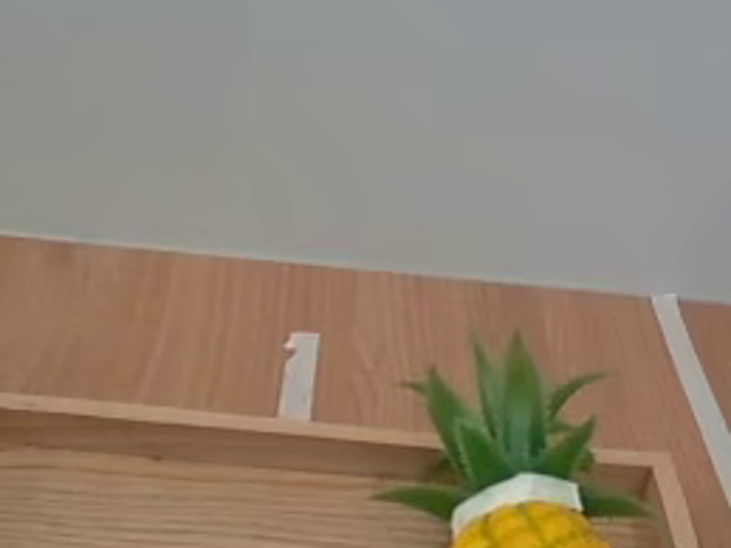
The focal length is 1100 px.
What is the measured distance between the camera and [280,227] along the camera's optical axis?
50.2cm

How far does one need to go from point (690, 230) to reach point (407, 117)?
14.0cm

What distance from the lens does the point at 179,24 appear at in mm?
459

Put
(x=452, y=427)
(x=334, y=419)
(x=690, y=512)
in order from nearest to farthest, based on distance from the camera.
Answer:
(x=452, y=427) < (x=690, y=512) < (x=334, y=419)

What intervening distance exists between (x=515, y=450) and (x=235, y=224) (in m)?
0.234

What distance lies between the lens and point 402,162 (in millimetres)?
484

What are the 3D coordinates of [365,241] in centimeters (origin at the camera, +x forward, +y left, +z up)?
(50.4, -0.1, 1.4)

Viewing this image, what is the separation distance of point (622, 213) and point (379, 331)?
125mm

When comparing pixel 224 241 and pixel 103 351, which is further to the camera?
pixel 224 241

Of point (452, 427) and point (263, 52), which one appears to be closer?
point (452, 427)

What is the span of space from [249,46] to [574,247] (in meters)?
0.169

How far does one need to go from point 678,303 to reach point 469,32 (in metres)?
0.163

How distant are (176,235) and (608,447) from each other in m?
0.220

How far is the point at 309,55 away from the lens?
0.463 meters

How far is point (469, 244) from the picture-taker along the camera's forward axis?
1.649ft

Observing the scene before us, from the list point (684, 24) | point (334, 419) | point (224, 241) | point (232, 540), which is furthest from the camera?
point (224, 241)

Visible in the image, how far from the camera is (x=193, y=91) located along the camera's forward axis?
473mm

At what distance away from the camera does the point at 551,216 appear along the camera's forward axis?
1.624ft

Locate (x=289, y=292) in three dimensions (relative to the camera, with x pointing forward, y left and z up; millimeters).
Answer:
(486, 33, -9)

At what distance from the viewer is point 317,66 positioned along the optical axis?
465 mm

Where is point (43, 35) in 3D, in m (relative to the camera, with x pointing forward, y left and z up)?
(0.463, 0.130, 0.096)

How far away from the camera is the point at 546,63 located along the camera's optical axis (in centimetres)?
46.0

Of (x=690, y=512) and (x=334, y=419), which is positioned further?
(x=334, y=419)
